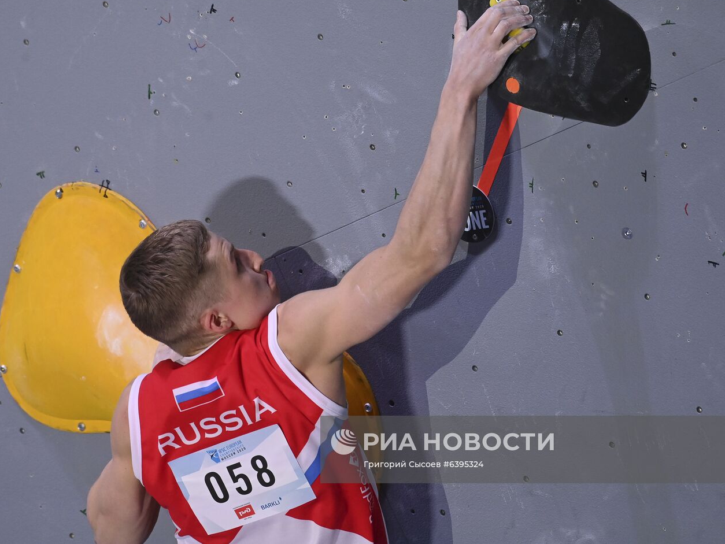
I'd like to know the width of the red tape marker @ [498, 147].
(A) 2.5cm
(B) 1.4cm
A
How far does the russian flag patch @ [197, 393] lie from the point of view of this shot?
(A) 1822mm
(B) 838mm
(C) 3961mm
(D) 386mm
A
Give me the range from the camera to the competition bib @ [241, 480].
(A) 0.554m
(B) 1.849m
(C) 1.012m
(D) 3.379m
B
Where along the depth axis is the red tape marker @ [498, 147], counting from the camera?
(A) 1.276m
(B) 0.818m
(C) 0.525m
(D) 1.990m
D
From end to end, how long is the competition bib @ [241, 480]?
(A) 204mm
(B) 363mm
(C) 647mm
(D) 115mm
A
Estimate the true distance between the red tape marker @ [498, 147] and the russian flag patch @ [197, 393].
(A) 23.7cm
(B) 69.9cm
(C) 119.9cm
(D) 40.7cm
B
